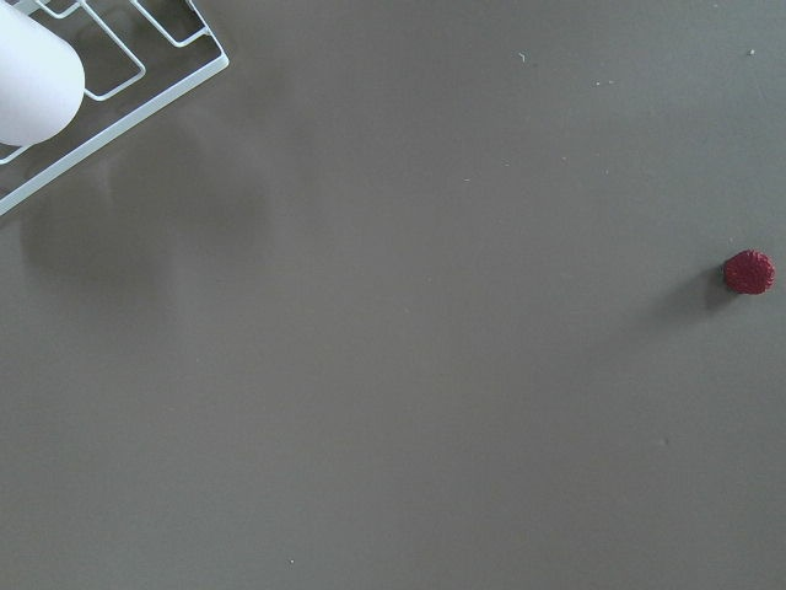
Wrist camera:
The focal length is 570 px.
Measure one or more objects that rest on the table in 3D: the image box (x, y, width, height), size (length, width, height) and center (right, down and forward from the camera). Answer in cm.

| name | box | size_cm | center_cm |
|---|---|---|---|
| red raspberry | [723, 250, 52, 45] | [3.0, 2.4, 2.5] | [24.9, -1.5, 40.4] |

